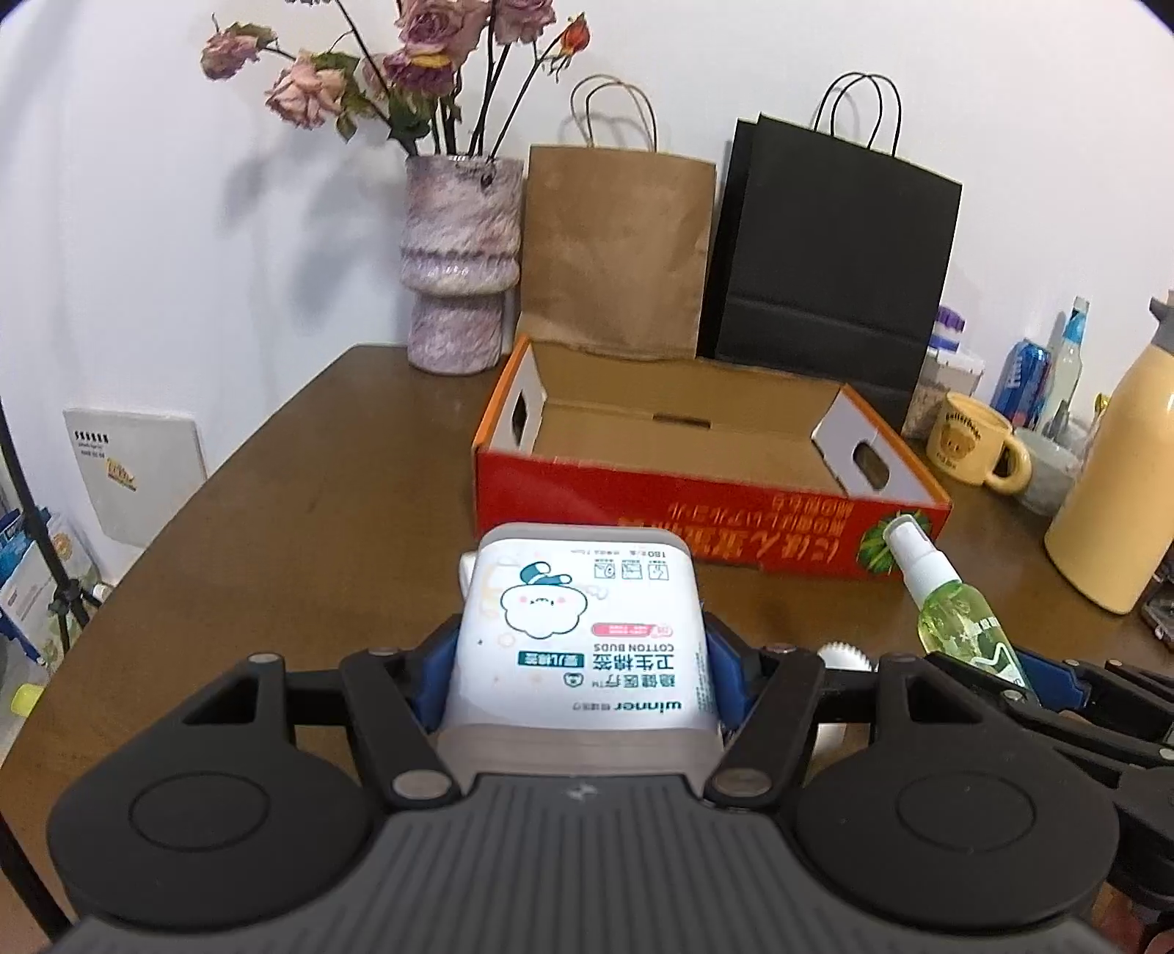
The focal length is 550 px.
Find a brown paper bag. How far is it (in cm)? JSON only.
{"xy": [617, 223], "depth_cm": 54.2}
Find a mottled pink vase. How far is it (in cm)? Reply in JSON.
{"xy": [462, 233], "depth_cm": 49.3}
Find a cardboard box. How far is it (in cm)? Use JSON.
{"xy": [768, 468], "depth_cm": 49.0}
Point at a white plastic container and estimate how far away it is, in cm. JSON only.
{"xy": [580, 671], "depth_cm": 11.5}
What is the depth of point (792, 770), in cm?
6.2
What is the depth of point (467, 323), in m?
0.563
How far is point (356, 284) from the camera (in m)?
0.644
